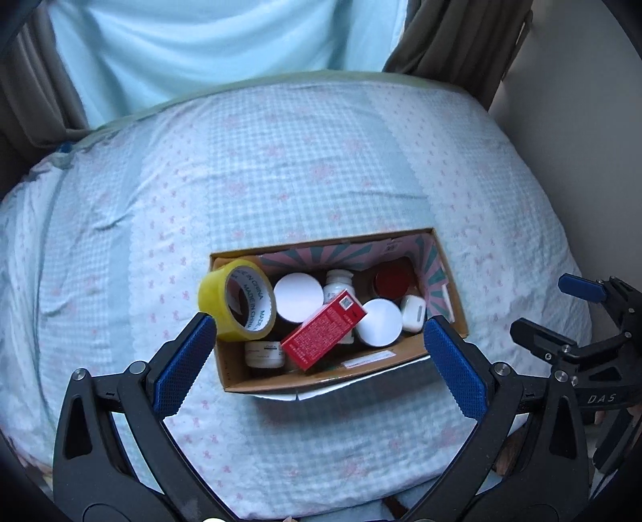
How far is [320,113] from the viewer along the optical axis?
1.745 ft

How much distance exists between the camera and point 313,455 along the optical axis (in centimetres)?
26.6

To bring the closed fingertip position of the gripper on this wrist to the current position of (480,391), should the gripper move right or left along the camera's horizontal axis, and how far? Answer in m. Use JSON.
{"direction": "right", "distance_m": 0.054}

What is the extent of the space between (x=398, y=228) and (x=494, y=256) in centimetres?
23.0

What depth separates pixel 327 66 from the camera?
0.799m

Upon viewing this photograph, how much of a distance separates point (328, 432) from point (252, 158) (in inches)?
19.99

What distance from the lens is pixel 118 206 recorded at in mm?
401

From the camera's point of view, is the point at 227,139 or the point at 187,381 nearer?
the point at 187,381

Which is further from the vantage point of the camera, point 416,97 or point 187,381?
point 416,97

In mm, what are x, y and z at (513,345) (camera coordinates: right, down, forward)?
(377, 197, 347)

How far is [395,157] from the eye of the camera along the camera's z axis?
498mm

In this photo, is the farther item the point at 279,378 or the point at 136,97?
the point at 136,97

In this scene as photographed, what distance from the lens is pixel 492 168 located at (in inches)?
20.64

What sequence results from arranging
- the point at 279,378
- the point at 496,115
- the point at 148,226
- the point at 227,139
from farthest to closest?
the point at 496,115 → the point at 227,139 → the point at 148,226 → the point at 279,378

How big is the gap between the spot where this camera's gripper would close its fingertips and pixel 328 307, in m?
0.152

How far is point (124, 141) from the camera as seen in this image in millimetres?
473

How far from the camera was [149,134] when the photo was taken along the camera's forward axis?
0.482m

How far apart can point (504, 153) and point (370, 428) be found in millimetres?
780

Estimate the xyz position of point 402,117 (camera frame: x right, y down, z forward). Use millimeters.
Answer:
(210, -331, 557)

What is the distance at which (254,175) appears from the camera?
1.478ft

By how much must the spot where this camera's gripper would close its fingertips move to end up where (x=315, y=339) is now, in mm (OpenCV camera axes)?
(-6, 71, 133)

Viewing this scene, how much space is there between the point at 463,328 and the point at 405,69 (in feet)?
2.793

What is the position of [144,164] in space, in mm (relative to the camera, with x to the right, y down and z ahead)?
(-415, -190, 447)

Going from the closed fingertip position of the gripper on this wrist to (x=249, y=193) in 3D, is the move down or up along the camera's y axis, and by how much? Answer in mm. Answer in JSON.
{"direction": "up", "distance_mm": 130}

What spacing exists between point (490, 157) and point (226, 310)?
716 mm

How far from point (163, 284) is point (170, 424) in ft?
0.789

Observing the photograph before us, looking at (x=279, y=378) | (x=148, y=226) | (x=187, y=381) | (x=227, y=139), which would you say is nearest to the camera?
(x=187, y=381)
